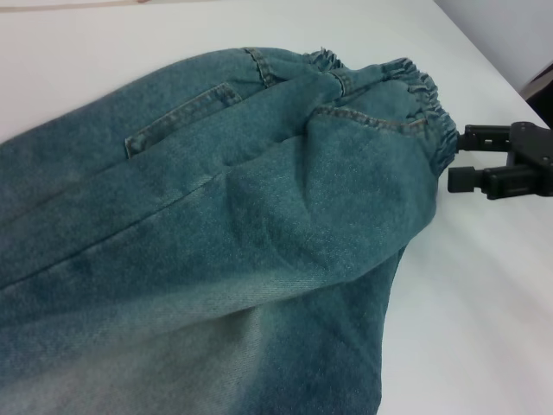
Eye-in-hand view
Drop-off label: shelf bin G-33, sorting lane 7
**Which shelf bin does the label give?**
Bin G-33

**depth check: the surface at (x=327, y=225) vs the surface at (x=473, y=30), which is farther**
the surface at (x=473, y=30)

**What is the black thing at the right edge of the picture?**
A robot gripper

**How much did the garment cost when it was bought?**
I can't tell its price from the photo.

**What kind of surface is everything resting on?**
It rests on a smooth, plain white surface.

